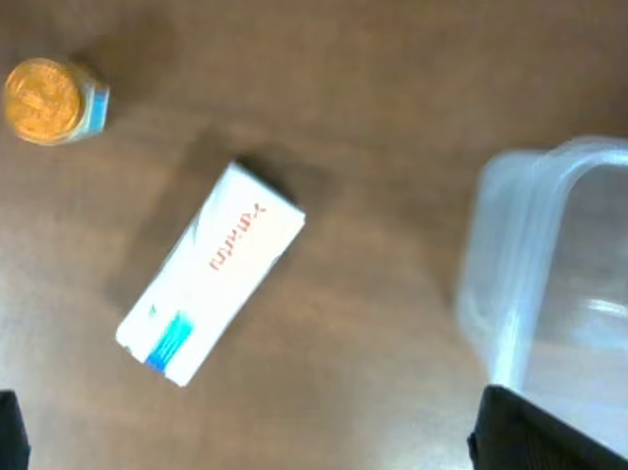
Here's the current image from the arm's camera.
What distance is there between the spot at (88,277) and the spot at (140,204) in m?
0.06

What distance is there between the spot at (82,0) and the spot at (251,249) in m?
0.17

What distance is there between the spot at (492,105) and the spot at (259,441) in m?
0.25

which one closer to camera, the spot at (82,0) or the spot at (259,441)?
spot at (82,0)

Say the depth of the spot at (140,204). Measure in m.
0.31

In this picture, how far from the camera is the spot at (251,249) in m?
0.29

